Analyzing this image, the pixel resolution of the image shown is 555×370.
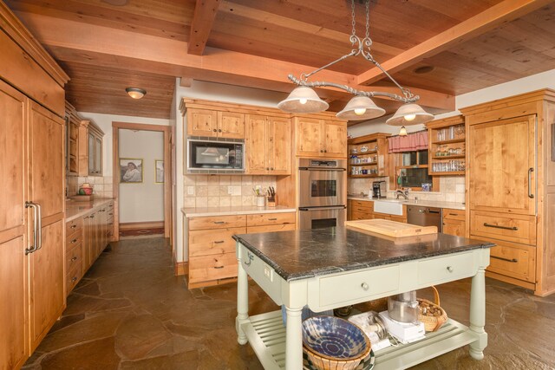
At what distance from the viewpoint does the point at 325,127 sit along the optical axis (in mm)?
4027

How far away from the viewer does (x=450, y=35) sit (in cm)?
243

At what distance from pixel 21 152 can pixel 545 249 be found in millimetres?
4780

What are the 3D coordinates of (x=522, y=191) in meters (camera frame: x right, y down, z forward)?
(2.73, 0.07, 3.12)

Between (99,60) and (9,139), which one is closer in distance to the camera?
(9,139)

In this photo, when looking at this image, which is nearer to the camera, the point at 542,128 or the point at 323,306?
the point at 323,306

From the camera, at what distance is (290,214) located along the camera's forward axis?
3.73 metres

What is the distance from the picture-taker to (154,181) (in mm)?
7520

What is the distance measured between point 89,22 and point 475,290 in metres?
3.55

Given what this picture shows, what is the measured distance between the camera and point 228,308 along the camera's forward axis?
2740 millimetres

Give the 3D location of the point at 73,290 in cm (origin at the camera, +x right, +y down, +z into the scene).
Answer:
(-227, 118, 312)

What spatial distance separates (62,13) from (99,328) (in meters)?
2.56

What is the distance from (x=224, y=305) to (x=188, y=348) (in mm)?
730

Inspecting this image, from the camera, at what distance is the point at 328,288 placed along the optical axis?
1.34 meters

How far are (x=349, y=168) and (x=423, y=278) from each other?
194 inches

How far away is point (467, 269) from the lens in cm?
179

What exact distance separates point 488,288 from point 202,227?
333 cm

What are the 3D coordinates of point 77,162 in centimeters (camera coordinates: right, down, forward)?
(-322, -36, 450)

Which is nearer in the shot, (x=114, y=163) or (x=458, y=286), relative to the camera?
(x=458, y=286)

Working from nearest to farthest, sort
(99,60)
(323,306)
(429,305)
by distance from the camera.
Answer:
(323,306) → (429,305) → (99,60)

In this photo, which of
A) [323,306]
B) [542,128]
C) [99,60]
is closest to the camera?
[323,306]

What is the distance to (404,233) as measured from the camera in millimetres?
1941

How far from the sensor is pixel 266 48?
2777 millimetres
